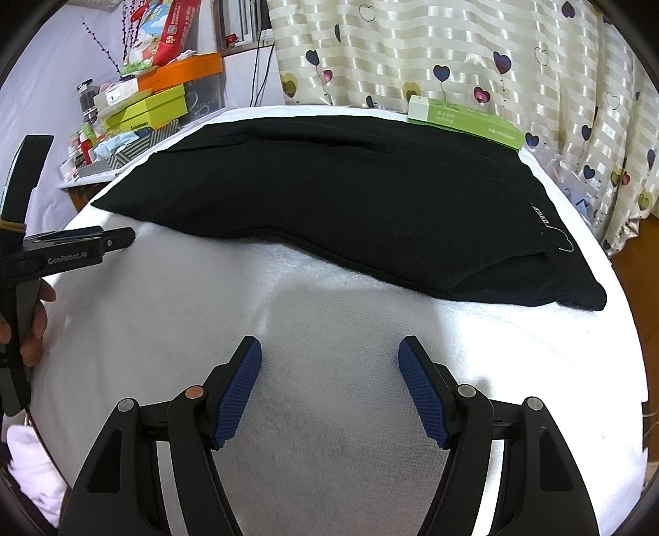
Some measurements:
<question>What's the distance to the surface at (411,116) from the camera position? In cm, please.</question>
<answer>about 38.5 cm</answer>
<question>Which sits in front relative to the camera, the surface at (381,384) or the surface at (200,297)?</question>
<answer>the surface at (381,384)</answer>
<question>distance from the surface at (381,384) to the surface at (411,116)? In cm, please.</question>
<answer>about 46.3 cm</answer>
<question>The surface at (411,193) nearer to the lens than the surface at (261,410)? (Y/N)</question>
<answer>N</answer>
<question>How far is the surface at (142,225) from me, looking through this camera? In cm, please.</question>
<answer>about 19.9 cm</answer>
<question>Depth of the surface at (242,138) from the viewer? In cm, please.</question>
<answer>about 30.5 cm</answer>
